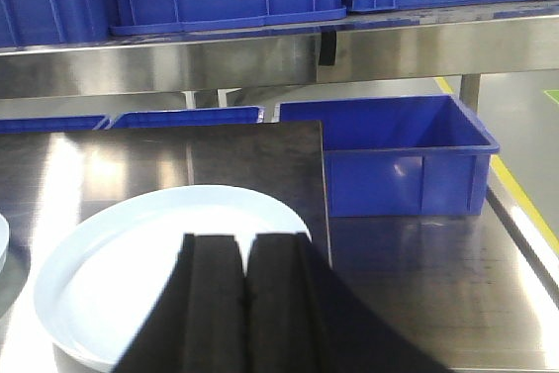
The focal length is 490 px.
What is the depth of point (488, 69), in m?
0.518
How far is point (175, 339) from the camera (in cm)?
8.2
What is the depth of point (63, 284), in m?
0.313
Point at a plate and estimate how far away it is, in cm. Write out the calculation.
Location: (100, 284)
Endpoints: (48, 330), (249, 189)
Size in the image = √((249 − 48)² + (330 − 189)²) = 246 px
Physical size ≈ 16.6 cm
Depth = focal length × physical size ÷ size in the image = 490 × 16.6 ÷ 246 = 33.1 cm
